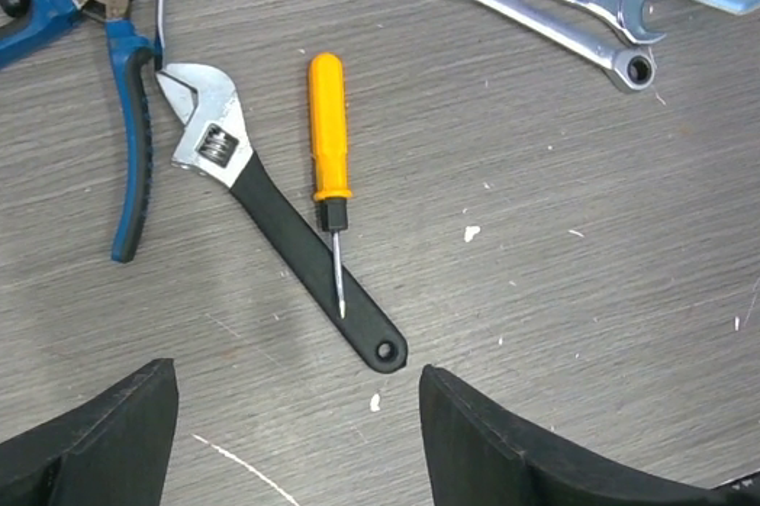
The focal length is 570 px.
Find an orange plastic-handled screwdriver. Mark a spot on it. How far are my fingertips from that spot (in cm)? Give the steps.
Where the fingertips would meet: pixel (296, 374), depth ≈ 14.9 cm
Orange plastic-handled screwdriver: pixel (325, 74), depth ≈ 28.0 cm
Ahead = object depth - fingertip depth = 28.0 - 14.9 = 13.1 cm
Right of the fingertips ≈ 1.2 cm
Down from the fingertips ≈ -13.3 cm
Distance = √(ahead² + right² + down²) = √(13.1² + 1.2² + (-13.3)²) = 18.7 cm
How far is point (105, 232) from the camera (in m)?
0.278
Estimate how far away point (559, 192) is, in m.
0.322
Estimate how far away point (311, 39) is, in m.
0.292
